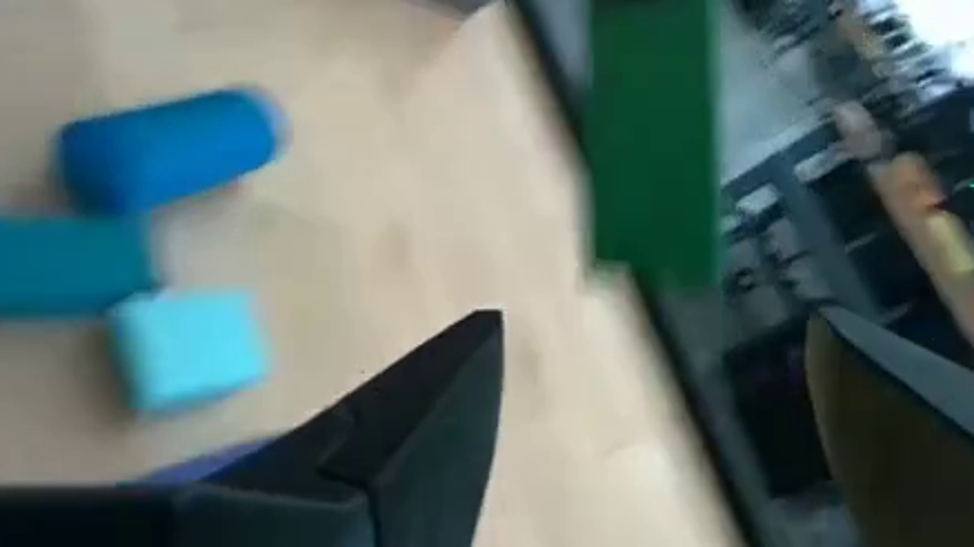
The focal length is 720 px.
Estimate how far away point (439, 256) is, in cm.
33.4
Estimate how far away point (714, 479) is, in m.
0.422
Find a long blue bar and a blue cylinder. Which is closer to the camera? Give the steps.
Long blue bar: at (1, 267), depth ≈ 17.5 cm
Blue cylinder: at (167, 150), depth ≈ 21.4 cm
Comparison: 17.5 < 21.4
Closer to the camera: long blue bar
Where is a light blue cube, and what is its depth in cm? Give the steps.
Position in the image: (190, 350)
Edge pixels: (175, 291), (205, 400)
Apparent size = sqrt((205 - 175)^2 + (400 - 291)^2) = 113 px
True size ≈ 3.2 cm
Distance from the camera = focal length * true size / apparent size = 720 * 3.2 / 113 = 20.4 cm
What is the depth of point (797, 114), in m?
4.032
